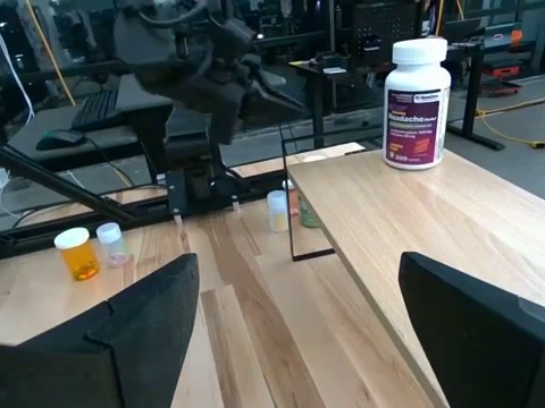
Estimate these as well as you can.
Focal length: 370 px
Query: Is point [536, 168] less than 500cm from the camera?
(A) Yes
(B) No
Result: A
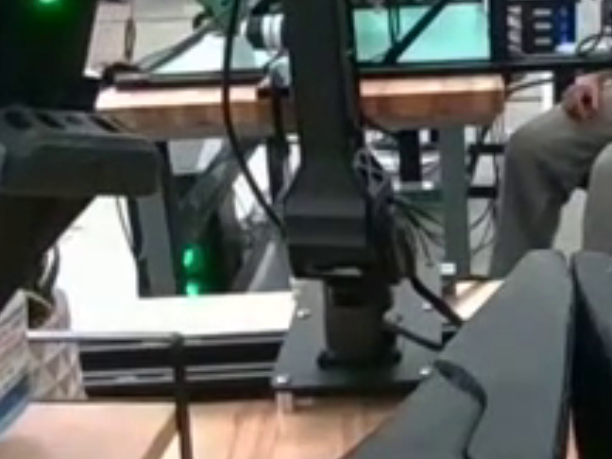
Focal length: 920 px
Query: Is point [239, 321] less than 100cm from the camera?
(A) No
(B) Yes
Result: B
